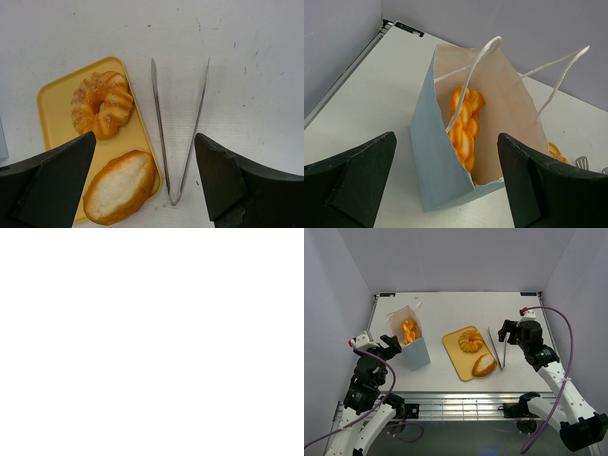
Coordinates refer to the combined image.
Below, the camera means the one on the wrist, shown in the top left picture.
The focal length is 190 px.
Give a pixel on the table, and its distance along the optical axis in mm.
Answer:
(247, 38), 369 mm

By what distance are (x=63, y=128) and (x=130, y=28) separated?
0.896 feet

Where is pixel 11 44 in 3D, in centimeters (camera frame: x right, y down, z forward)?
(-37.8, -19.5, 49.7)

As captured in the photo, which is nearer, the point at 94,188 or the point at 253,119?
the point at 94,188

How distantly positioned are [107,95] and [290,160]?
342mm

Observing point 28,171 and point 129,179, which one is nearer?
point 28,171

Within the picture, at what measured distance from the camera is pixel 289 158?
0.310 metres

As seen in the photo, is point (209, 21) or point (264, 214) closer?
point (264, 214)

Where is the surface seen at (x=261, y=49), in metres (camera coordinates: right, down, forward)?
(0.213, -0.131, 0.358)

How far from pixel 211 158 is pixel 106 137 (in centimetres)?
27.6

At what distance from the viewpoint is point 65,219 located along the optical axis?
4.03 inches

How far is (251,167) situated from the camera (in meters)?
0.080

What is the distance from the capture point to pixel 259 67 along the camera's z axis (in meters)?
0.351

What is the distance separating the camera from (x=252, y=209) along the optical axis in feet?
0.218

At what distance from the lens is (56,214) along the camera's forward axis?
94mm

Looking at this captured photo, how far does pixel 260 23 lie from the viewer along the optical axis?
14.57 inches

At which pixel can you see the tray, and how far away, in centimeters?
(52,104), 42.5 centimeters

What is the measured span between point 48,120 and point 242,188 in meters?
0.440

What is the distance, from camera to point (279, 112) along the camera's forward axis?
0.328 metres
